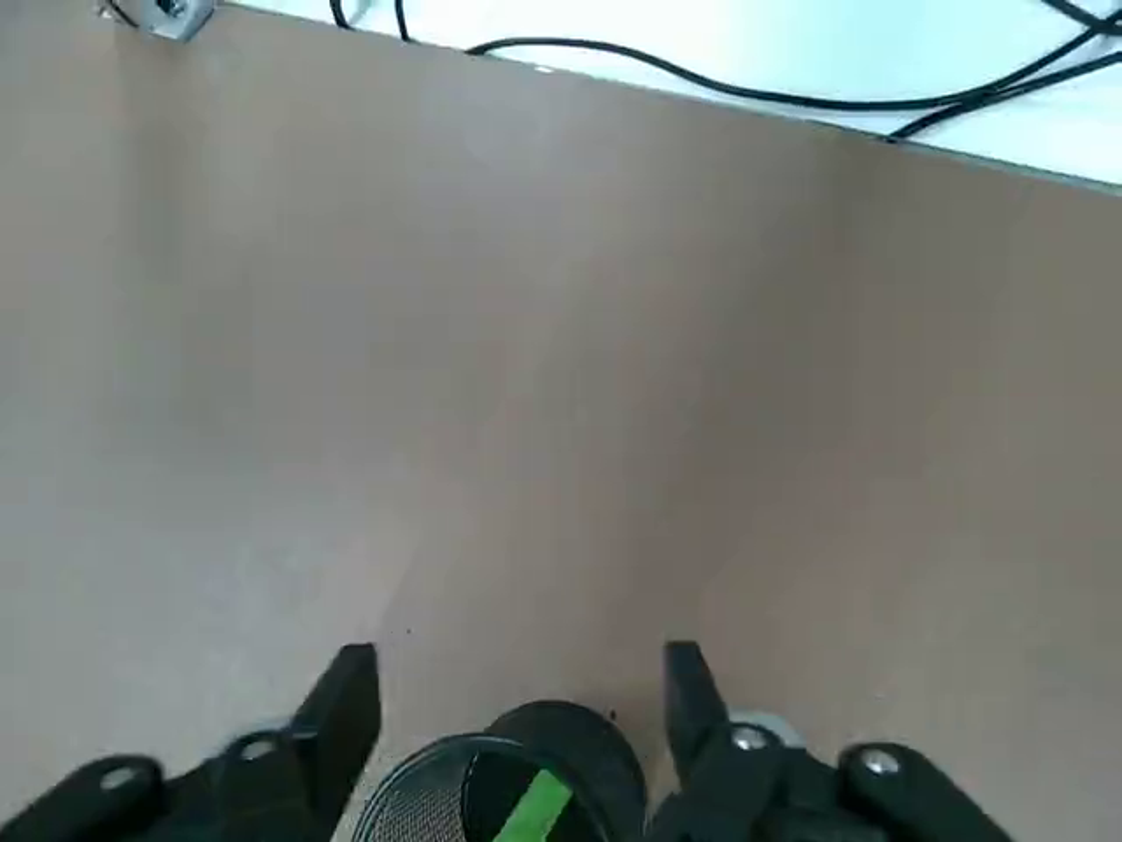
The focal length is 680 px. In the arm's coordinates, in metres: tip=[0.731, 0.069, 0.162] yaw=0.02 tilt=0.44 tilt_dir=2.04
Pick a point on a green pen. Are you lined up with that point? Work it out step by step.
Green pen: at (540, 802)
Spot straight below the gripper: (616, 639)
Gap right in the picture ~ -0.027 m
Gap up in the picture ~ -0.060 m
Picture right, in the arm's axes = (cos(yaw), sin(yaw)) = (cos(0.02), sin(0.02)) = (1.000, 0.020)
Picture up, in the arm's axes = (-sin(yaw), cos(yaw)) = (-0.020, 1.000)
Move = gap right * picture right + gap up * picture up = -0.027 * (1.000, 0.020) + (-0.060) * (-0.020, 1.000) = (-0.026, -0.061) m
Goal = tip + move = (0.731, 0.069) + (-0.026, -0.061) = (0.705, 0.008) m
Length of the move = sqrt((-0.026)**2 + (-0.061)**2) = 0.066 m
Lined up (within 0.02 m)? 0.066 >= 0.02, so no
